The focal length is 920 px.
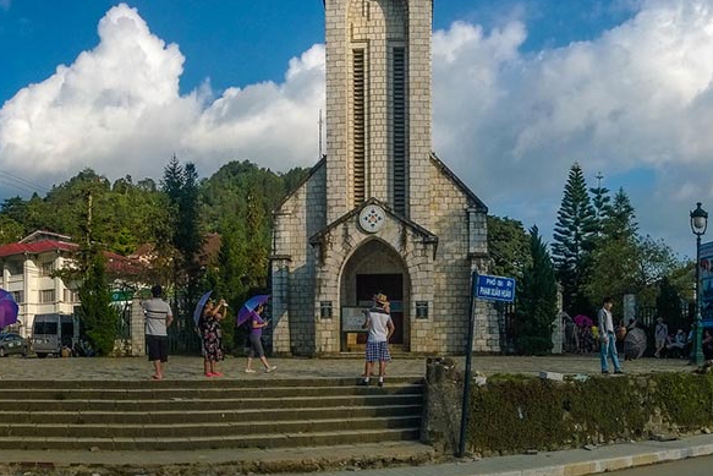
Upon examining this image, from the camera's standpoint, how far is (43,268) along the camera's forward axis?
6309 cm

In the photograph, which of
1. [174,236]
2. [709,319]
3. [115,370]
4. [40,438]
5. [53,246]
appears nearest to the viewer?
[40,438]

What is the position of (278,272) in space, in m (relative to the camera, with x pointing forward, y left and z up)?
(32.61, 2.74, -1.19)

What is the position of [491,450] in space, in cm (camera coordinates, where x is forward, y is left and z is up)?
(1498, -216, -341)

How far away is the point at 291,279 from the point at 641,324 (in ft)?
43.7

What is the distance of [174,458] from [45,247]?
166ft

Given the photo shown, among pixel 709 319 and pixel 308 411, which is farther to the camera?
pixel 709 319

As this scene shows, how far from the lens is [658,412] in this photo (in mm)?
17699

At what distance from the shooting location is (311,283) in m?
32.5

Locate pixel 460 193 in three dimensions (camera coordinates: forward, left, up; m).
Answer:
(32.20, -3.64, 1.54)

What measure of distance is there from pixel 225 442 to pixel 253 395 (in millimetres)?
1966

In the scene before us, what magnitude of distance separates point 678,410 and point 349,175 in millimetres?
16534

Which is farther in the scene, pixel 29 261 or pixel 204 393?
pixel 29 261

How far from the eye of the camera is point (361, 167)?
32.5 metres

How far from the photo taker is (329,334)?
1189 inches

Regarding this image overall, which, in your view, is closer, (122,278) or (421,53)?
(421,53)

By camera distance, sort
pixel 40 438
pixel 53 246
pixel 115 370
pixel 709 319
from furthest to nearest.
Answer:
pixel 53 246 → pixel 709 319 → pixel 115 370 → pixel 40 438

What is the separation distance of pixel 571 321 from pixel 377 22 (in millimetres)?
18271

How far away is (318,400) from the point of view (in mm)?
16069

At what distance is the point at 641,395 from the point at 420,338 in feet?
44.3

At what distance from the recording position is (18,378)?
18459mm

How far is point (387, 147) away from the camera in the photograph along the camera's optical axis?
32303 millimetres

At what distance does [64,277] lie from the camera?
46536 millimetres
